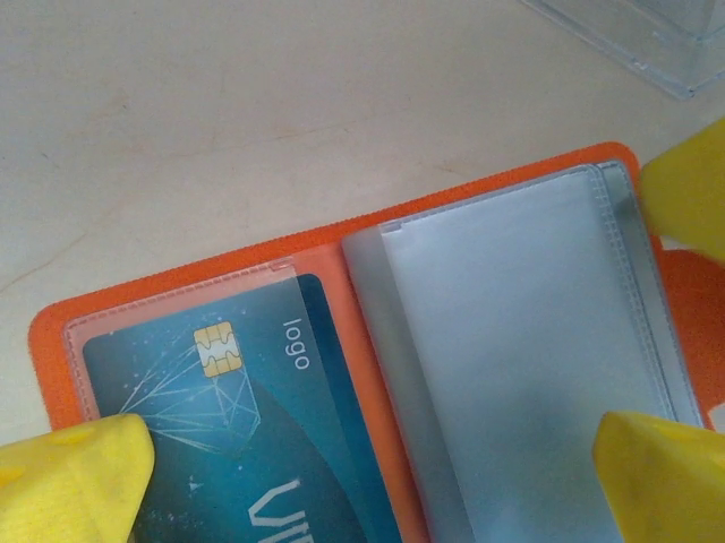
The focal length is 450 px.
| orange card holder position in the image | 340,255 |
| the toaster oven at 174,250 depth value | Not visible. |
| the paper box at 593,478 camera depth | Paper box not visible. |
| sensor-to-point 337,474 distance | 0.10 m. |
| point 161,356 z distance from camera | 0.10 m. |
